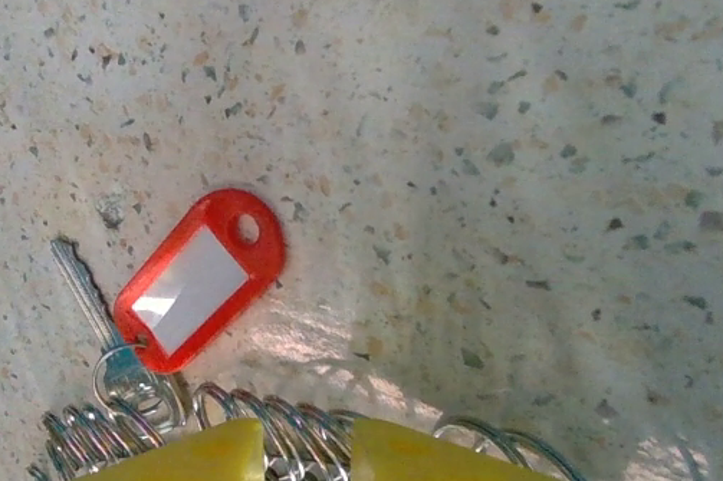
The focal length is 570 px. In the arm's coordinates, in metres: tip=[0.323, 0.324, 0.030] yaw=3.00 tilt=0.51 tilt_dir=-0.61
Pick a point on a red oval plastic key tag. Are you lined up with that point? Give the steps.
Red oval plastic key tag: at (220, 259)
Spot straight below the gripper: (348, 394)
Gap right in the image ~ -0.026 m
Gap up in the image ~ 0.026 m
Image right, in the arm's axes = (cos(yaw), sin(yaw)) = (cos(3.00), sin(3.00)) = (-0.990, 0.141)
Image up, in the arm's axes = (-sin(yaw), cos(yaw)) = (-0.141, -0.990)
Move = gap right * image right + gap up * image up = -0.026 * (-0.990, 0.141) + 0.026 * (-0.141, -0.990) = (0.022, -0.029) m
Target = tip + move = (0.323, 0.324) + (0.022, -0.029) = (0.345, 0.295) m
Distance to move = sqrt(0.022**2 + (-0.029)**2) = 0.036 m
Lined up (within 0.02 m)? 0.036 >= 0.02, so no
